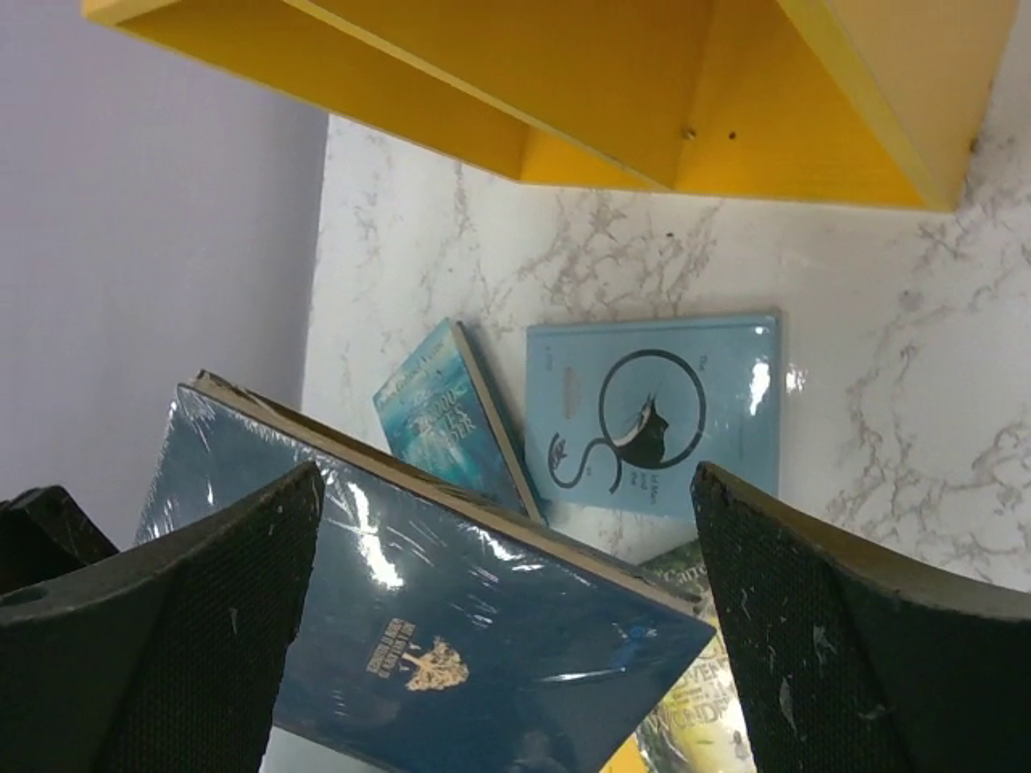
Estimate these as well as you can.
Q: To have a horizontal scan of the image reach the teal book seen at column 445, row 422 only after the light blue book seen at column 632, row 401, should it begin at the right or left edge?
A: right
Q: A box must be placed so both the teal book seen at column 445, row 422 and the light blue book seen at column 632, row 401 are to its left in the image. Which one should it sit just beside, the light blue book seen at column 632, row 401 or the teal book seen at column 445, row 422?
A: the light blue book
